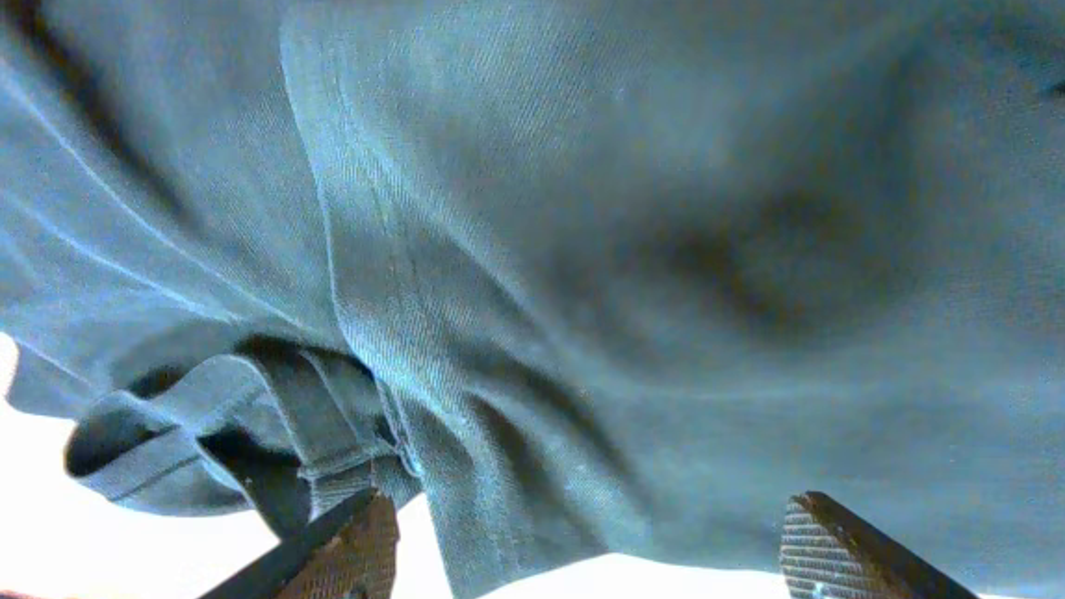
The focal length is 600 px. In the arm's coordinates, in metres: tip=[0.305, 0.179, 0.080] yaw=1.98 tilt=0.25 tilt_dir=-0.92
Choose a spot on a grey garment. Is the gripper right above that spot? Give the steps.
Grey garment: pixel (718, 236)
Spot straight below the gripper: (648, 336)
Error right in the image: about 0.013 m
Error up in the image: about 0.026 m
Image right, in the arm's axes = (cos(yaw), sin(yaw)) = (cos(1.98), sin(1.98)) = (-0.398, 0.917)
Image up, in the arm's axes = (-sin(yaw), cos(yaw)) = (-0.917, -0.398)
Move = error right * image right + error up * image up = 0.013 * (-0.398, 0.917) + 0.026 * (-0.917, -0.398) = (-0.029, 0.002) m
New position = tip + move = (0.305, 0.179) + (-0.029, 0.002) = (0.276, 0.181) m
Distance to move = sqrt((-0.029)^2 + 0.002^2) = 0.029 m
Lined up (within 0.02 m)? 0.029 >= 0.02, so no
